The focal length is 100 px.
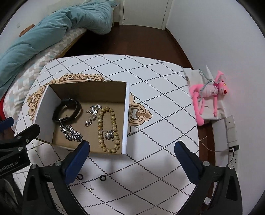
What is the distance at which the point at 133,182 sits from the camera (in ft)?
0.544

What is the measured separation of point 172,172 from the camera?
177 millimetres

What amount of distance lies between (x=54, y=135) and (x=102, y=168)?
5.32 inches

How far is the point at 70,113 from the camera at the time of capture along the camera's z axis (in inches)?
8.31

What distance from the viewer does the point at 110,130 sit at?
0.671 ft

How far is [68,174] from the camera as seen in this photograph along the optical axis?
0.056 metres

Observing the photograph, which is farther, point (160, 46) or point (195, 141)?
point (160, 46)

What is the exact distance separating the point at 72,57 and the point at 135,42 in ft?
3.809

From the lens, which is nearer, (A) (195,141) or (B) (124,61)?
(A) (195,141)

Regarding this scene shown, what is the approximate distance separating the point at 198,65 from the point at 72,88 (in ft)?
3.513

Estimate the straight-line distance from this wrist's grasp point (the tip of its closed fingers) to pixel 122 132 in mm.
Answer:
76

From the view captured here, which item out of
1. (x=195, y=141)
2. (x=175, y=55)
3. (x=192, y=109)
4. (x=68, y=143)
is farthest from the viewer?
(x=175, y=55)

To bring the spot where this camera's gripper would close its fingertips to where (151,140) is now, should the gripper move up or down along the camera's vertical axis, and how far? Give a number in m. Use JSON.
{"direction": "down", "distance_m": 0.023}

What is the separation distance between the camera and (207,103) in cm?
57.2

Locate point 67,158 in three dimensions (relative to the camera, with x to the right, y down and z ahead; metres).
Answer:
(-0.055, 0.039, 0.067)

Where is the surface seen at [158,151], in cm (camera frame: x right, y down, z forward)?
(5.5, 8.0, 19.6)

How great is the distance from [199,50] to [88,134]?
1126 mm

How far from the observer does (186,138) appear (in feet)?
0.687

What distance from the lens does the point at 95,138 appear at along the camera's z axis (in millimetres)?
194

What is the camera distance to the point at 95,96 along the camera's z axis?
0.207 meters

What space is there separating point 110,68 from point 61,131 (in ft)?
0.714

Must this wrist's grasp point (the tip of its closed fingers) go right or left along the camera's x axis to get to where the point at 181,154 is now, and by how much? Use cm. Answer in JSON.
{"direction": "right", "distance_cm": 4.8}

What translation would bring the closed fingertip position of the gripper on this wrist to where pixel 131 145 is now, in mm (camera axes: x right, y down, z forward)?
(-2, 29, 69)

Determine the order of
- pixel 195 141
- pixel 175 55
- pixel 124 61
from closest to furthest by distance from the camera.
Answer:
pixel 195 141 < pixel 124 61 < pixel 175 55

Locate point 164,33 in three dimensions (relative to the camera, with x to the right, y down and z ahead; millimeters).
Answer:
(626, -1488, 1436)

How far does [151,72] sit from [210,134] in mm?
726

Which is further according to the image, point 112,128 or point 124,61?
point 124,61
